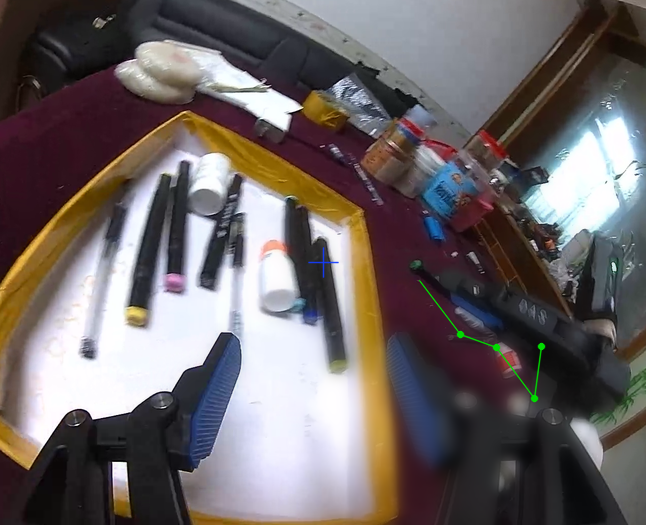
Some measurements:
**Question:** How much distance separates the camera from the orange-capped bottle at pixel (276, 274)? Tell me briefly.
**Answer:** About 23.0 centimetres.

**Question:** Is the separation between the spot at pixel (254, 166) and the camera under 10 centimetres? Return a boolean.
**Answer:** False

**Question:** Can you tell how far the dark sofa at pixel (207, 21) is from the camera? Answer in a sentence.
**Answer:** It's roughly 109.3 centimetres from the lens.

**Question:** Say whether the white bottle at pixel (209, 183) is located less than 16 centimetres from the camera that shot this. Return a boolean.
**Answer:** False

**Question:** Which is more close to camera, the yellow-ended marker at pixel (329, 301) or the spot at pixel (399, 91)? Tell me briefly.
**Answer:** Going with the yellow-ended marker at pixel (329, 301).

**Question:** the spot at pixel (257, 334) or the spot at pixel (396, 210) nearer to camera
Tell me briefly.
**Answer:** The spot at pixel (257, 334).

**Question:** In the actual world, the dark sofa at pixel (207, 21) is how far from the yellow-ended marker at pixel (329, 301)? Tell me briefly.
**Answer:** Estimated: 154.5 centimetres.

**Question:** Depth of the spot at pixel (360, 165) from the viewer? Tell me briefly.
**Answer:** Roughly 59.7 centimetres.

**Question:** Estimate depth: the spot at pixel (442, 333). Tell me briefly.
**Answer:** Roughly 38.0 centimetres from the viewpoint.

